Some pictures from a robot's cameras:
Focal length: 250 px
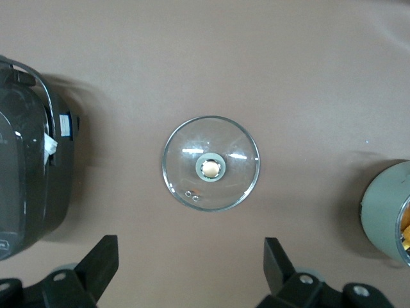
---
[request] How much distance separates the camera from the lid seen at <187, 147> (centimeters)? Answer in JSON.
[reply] {"answer_cm": 61.7}
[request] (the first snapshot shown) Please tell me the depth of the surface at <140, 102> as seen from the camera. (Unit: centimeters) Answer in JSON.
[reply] {"answer_cm": 60.6}
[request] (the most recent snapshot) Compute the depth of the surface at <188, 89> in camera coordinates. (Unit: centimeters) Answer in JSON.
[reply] {"answer_cm": 60.2}
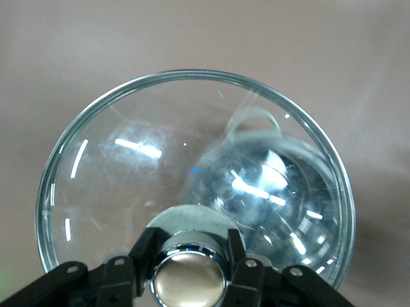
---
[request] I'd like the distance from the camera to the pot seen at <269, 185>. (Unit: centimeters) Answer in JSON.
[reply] {"answer_cm": 22.3}
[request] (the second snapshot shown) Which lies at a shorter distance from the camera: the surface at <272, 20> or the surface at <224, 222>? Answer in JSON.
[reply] {"answer": "surface at <224, 222>"}
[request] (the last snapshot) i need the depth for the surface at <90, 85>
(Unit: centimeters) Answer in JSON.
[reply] {"answer_cm": 46.0}
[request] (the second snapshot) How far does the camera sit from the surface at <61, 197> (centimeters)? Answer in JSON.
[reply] {"answer_cm": 22.0}
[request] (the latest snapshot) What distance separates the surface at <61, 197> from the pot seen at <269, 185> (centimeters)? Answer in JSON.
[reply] {"answer_cm": 18.6}
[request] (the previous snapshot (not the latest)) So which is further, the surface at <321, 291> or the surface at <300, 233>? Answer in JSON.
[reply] {"answer": "surface at <300, 233>"}
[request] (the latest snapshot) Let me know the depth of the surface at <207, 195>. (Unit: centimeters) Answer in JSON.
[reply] {"answer_cm": 23.7}
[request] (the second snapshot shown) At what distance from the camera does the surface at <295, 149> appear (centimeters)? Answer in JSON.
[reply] {"answer_cm": 21.2}
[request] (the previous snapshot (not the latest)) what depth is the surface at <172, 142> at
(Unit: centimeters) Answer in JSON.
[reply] {"answer_cm": 61.6}
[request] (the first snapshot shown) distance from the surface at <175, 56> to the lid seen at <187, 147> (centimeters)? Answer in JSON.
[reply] {"answer_cm": 22.2}
